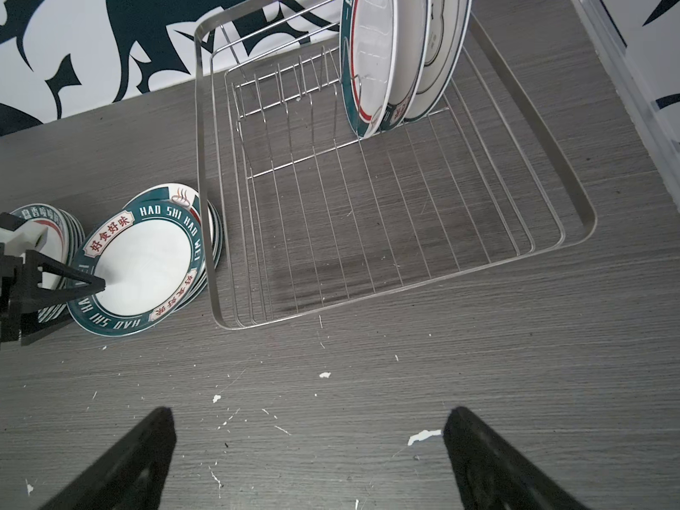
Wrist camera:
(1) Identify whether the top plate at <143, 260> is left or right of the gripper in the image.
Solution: left
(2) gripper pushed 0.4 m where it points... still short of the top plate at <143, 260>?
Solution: nope
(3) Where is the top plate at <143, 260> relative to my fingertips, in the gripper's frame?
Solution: left 0.236 m, then down 0.099 m, then forward 0.305 m
